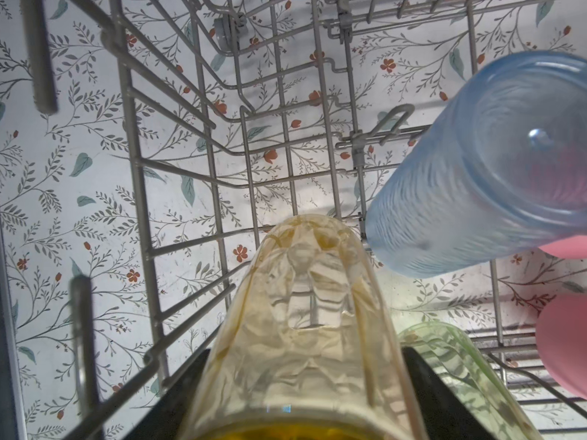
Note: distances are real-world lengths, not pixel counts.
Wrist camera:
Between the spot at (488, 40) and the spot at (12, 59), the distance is 20.9 inches.
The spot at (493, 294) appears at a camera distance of 9.6 inches.
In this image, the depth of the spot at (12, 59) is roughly 12.2 inches.
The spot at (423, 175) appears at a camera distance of 4.2 inches.
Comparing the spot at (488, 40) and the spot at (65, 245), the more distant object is the spot at (65, 245).
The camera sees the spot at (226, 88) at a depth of 10.9 inches.
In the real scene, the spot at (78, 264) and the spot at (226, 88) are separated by 10.0 inches, point to point.
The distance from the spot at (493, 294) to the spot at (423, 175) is 8.7 inches.
